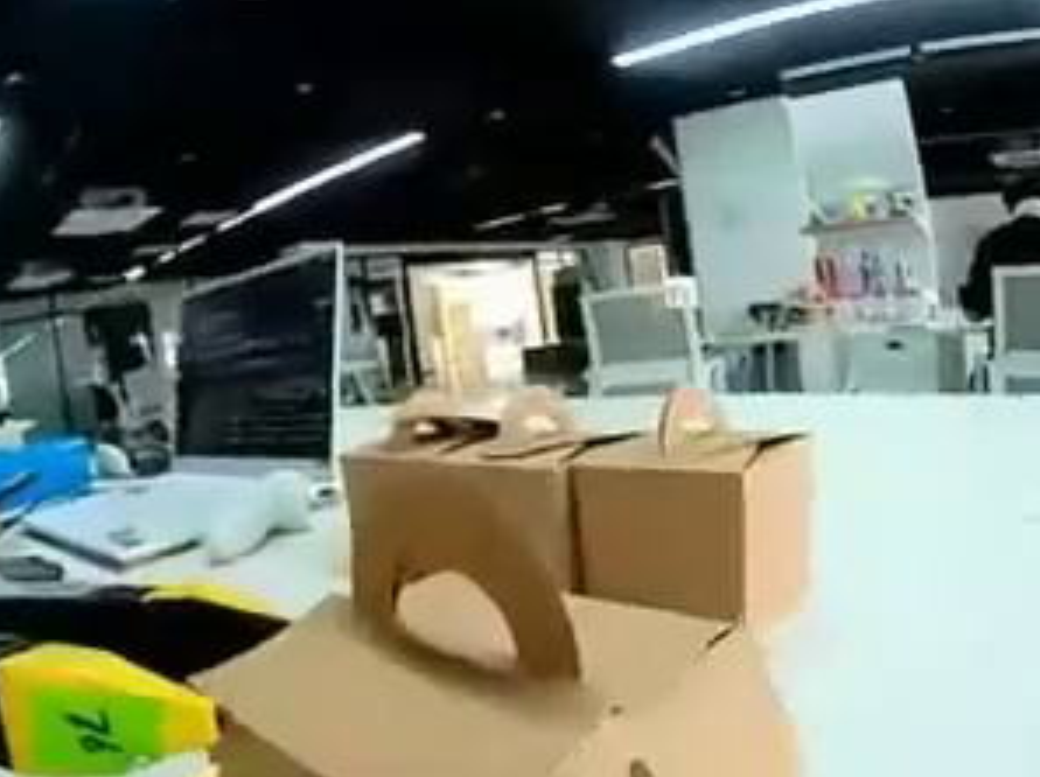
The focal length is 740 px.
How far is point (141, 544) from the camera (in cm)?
61.4
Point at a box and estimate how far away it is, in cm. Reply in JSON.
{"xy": [691, 505], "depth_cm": 32.3}
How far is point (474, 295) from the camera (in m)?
5.49
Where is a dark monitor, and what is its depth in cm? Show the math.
Pixel: (253, 400)
Opposite edges: (254, 456), (262, 271)
Size in the image = √((262 - 254)² + (456 - 271)²) = 185 px
Real size ≈ 22.2 cm
Distance = focal length · real size / size in the image = 740 · 22.2 / 185 = 88.8 cm
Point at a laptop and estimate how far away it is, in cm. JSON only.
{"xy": [260, 330], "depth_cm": 84.8}
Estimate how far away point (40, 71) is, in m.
3.25
